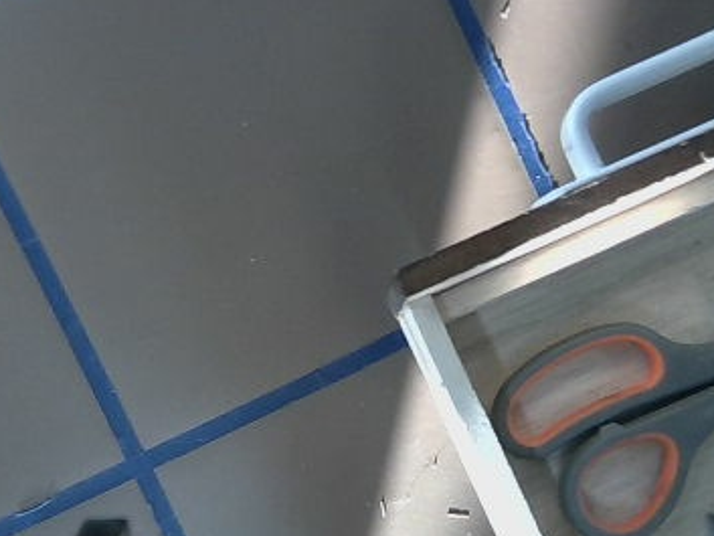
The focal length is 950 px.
The surface at 280,494 sits 45 cm from the camera.
The surface at 308,274 appears at a camera distance of 45 cm.
The camera sees the surface at 569,458 at a depth of 34 cm.
The surface at 320,136 has a depth from the camera of 45 cm.
